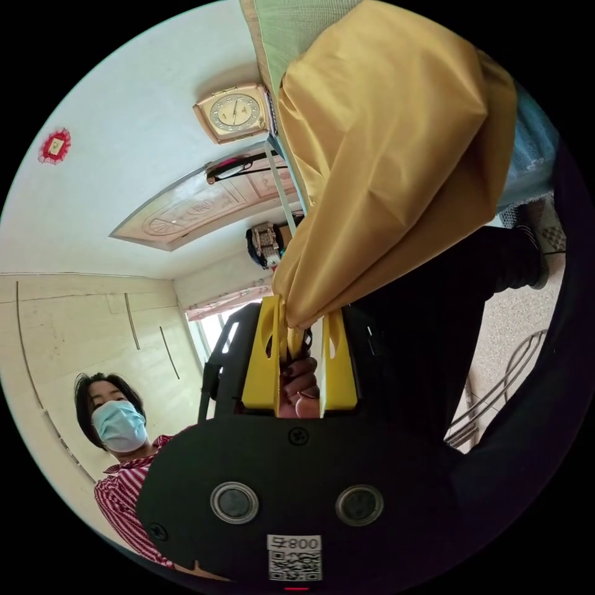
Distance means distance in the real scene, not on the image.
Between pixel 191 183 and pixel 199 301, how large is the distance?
107.96 inches

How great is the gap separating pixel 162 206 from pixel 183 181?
1.364 feet

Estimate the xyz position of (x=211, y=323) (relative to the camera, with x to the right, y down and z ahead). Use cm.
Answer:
(-191.7, 46.6, 369.8)

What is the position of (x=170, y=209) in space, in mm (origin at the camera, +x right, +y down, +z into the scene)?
(-1315, -999, 1386)

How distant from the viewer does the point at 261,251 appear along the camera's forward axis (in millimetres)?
2354

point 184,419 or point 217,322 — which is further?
point 217,322

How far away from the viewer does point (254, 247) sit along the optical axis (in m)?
2.35

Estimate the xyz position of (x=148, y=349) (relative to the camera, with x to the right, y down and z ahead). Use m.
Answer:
(-2.611, 0.824, 2.359)

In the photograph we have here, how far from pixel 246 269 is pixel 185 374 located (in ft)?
8.57

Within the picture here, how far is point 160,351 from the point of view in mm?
2645

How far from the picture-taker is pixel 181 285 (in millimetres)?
3445

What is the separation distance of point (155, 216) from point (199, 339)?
9.989ft

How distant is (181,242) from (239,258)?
1.25 meters

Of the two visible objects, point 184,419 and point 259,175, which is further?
point 184,419

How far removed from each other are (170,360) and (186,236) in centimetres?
239.1

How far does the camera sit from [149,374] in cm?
220.1

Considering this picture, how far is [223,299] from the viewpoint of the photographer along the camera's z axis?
3.29 m

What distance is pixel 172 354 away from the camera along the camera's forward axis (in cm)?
292.3

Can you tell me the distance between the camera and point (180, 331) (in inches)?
131.80

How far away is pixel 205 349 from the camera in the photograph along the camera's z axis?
3727 mm

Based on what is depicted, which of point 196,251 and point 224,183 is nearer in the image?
point 224,183

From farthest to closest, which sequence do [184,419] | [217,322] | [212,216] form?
[217,322] > [184,419] > [212,216]

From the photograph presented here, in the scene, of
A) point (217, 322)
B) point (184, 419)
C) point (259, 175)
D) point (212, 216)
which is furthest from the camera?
point (217, 322)
